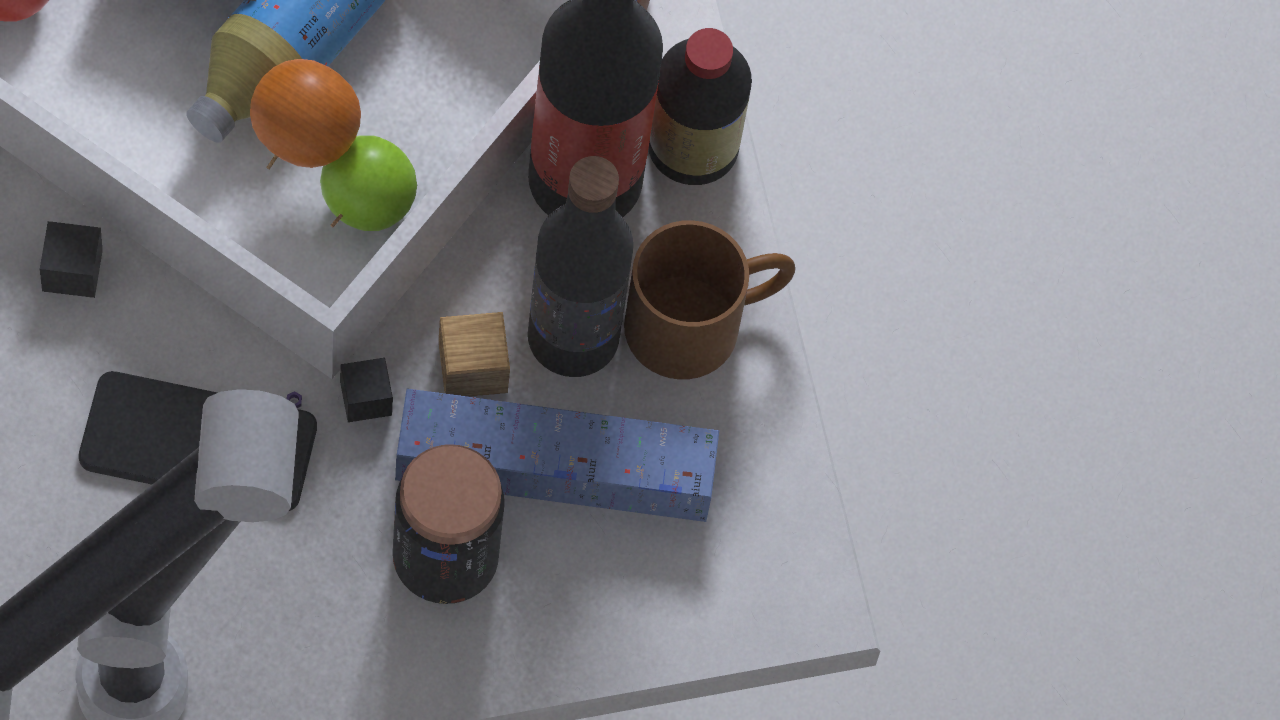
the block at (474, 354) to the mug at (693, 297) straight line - 0.16 m.
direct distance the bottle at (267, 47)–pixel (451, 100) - 0.14 m.
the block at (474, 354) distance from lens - 3.05 m.
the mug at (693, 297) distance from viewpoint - 3.12 m.
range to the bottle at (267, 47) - 3.09 m.
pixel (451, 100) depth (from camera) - 3.16 m.
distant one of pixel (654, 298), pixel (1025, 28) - Pixel (1025, 28).
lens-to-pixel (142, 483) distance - 3.04 m.
